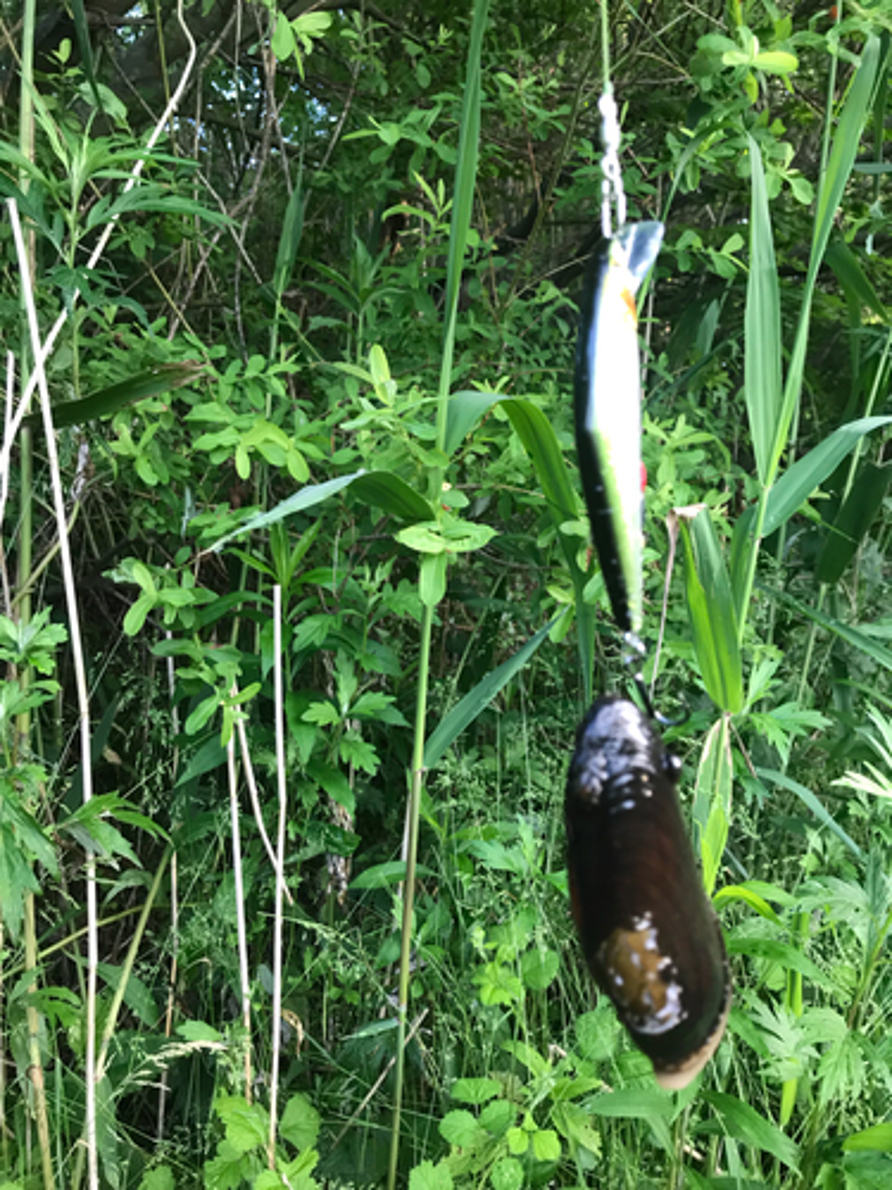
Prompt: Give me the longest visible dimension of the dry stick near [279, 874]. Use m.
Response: 0.505

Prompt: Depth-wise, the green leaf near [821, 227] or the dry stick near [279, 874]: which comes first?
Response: green leaf

